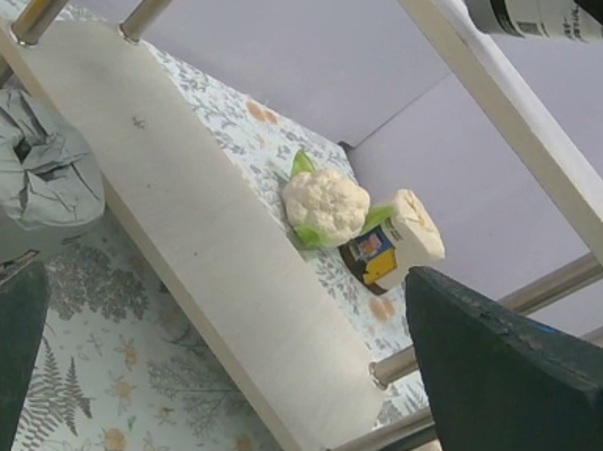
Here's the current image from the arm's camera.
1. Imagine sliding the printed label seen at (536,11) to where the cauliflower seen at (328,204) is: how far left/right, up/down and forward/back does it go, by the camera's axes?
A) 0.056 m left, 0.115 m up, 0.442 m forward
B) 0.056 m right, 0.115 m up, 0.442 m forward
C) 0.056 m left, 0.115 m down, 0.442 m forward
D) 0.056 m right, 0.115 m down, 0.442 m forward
C) 0.056 m left, 0.115 m down, 0.442 m forward
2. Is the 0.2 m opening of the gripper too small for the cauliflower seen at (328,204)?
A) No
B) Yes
A) No
